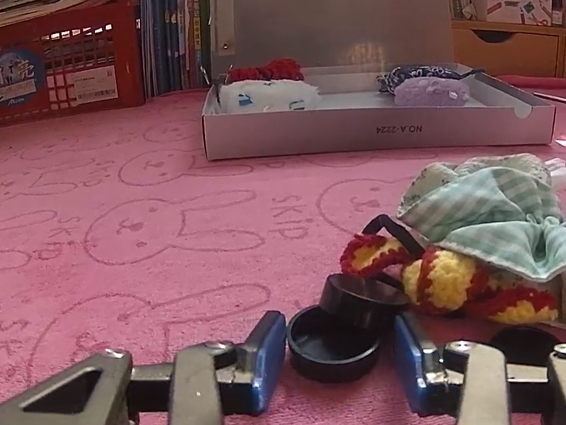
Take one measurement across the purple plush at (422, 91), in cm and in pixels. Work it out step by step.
True size ≈ 7.5 cm
Edges: (394, 91), (468, 92)
Size in the image = √((468 - 394)² + (92 - 91)²) = 74 px
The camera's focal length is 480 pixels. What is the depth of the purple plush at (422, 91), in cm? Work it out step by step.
Depth = focal length × true size / size in the image = 480 × 7.5 / 74 = 48.6 cm
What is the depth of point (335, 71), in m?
0.566
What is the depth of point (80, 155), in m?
0.391
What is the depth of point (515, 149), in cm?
39.2
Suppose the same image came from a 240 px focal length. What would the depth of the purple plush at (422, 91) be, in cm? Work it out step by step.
Depth = focal length × true size / size in the image = 240 × 7.5 / 74 = 24.3 cm
